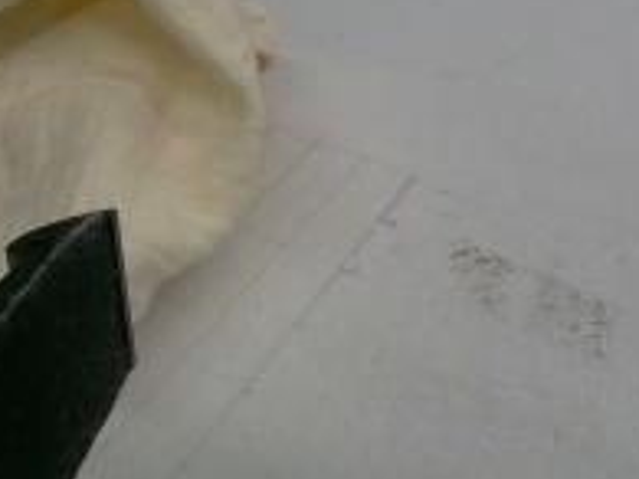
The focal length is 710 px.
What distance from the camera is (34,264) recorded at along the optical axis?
78 millimetres

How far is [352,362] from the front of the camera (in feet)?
0.61

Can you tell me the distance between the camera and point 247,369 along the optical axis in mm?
188

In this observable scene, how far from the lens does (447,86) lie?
0.902 ft

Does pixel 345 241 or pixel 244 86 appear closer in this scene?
pixel 244 86

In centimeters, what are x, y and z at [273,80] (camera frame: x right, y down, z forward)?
(-1.8, -6.4, 28.6)

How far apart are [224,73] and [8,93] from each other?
0.214 feet

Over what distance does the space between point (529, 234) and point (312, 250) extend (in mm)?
66

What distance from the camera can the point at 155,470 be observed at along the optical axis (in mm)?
170

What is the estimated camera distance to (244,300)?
0.20 metres

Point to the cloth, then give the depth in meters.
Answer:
(40, 83), 0.199 meters

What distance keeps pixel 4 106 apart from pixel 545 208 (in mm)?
163

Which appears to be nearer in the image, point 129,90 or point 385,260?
point 129,90

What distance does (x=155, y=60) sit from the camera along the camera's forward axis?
0.19 meters

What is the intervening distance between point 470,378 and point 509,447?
0.81 inches

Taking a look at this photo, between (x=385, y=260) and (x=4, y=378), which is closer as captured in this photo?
(x=4, y=378)

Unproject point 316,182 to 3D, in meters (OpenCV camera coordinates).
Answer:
(-0.001, -0.019, 0.240)

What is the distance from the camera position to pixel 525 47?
292 mm
